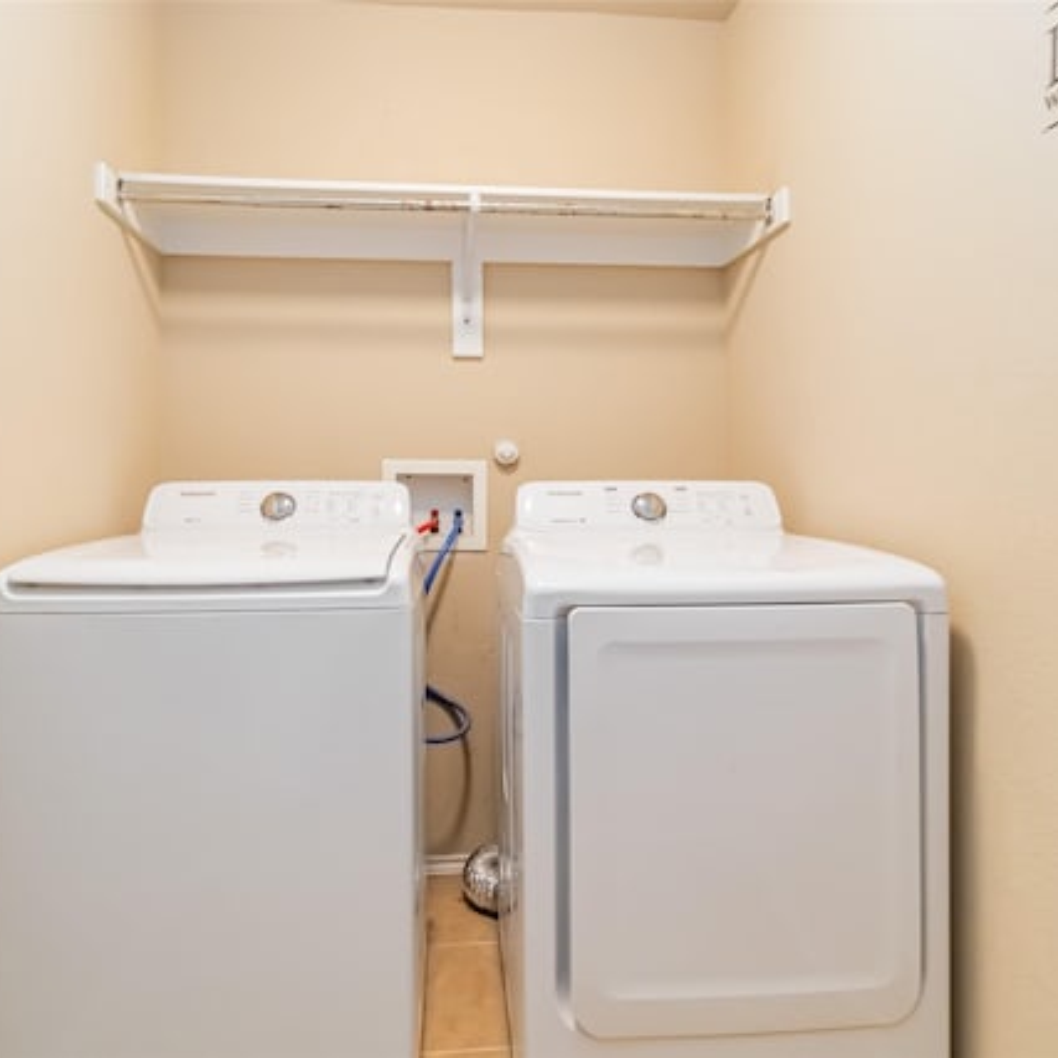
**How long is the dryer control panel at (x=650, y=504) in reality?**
0.57 m

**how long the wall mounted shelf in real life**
1.62 m

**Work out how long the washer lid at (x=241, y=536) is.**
0.81 m

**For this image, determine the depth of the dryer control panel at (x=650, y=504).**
1.76 m

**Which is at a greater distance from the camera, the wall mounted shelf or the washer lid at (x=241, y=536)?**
the wall mounted shelf

